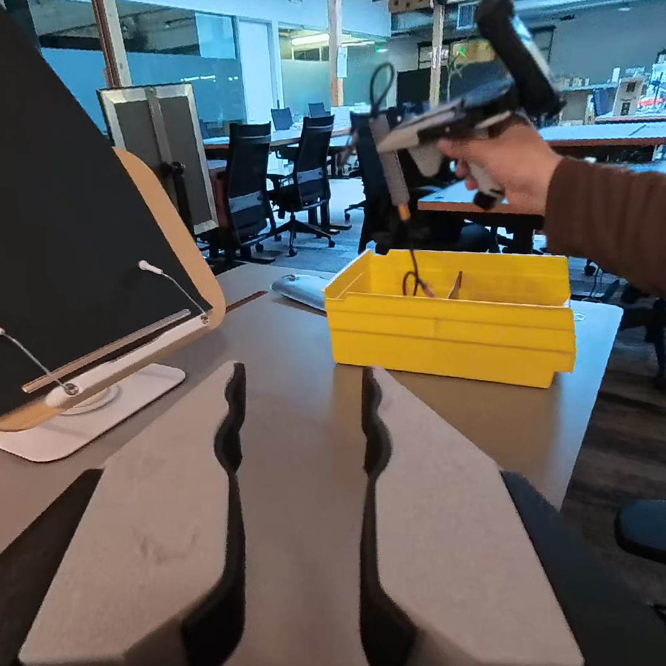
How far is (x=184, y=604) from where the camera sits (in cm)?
6.3

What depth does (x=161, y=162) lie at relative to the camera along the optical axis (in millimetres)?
1140

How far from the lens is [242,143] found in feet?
9.759

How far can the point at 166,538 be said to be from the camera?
0.241 feet

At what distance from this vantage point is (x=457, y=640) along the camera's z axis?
6.0cm

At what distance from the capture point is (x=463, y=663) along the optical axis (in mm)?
58

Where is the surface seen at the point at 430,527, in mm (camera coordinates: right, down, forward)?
(16, 32, 78)

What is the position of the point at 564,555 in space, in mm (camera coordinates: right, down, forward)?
(35, 34, 74)

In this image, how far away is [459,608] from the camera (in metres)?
0.065

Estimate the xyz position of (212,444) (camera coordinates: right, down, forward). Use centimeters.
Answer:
(-2.4, 2.2, 9.5)

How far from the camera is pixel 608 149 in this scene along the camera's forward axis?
9.219 ft

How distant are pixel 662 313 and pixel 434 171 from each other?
6.718 ft

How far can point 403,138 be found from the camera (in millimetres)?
632
